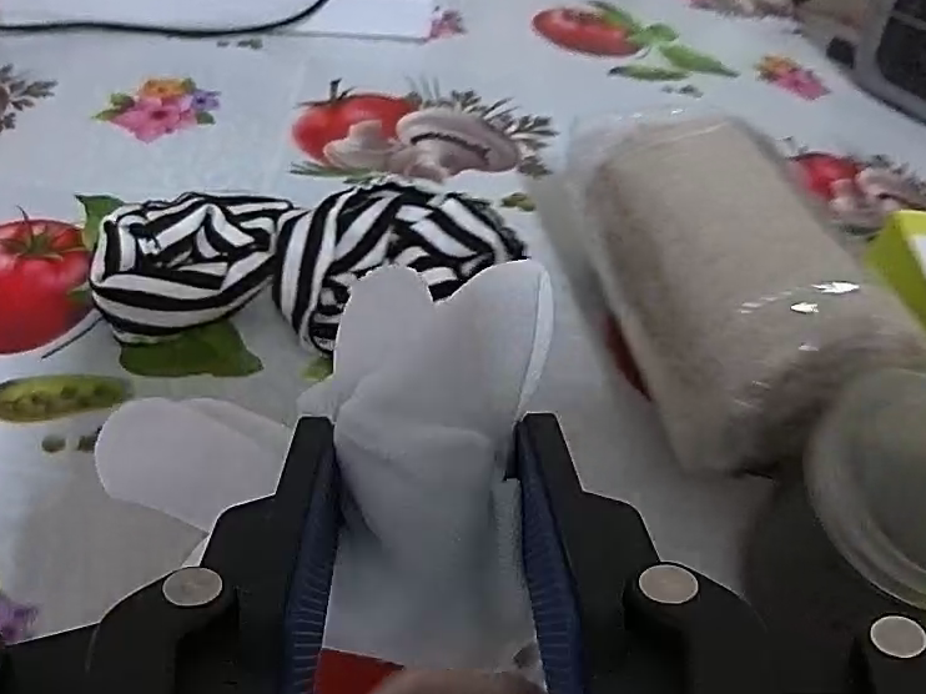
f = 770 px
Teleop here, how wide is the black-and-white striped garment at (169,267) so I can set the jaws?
around 0.042 meters
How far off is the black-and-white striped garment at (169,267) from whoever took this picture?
around 0.236 meters
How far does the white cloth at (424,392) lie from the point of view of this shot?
around 0.107 meters
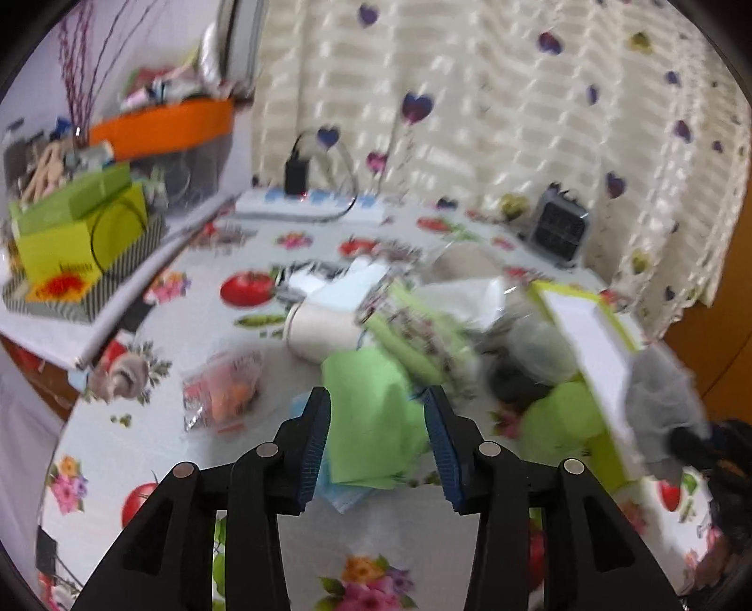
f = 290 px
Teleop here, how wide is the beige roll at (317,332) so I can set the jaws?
around 0.043 meters
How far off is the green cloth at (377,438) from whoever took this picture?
around 0.151 meters
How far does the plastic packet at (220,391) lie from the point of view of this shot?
around 0.180 meters
